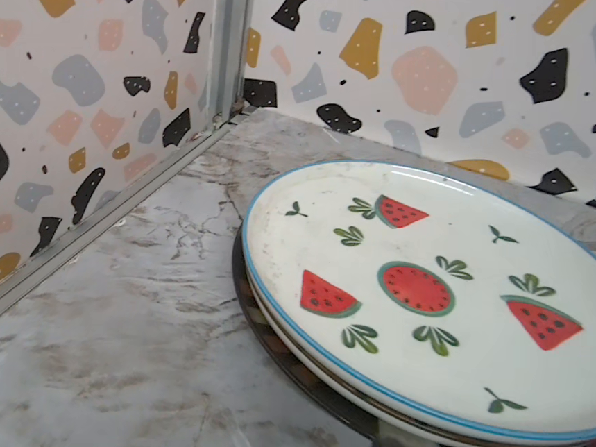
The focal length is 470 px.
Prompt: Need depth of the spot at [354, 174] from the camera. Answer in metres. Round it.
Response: ~0.38 metres

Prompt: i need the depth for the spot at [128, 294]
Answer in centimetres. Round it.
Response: ~28 centimetres

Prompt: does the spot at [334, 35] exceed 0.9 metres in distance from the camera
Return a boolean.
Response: false

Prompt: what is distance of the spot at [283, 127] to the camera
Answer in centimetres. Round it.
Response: ~51 centimetres

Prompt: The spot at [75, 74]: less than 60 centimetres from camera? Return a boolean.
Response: true

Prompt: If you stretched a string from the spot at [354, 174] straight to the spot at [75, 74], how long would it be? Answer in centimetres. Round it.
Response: ~23 centimetres

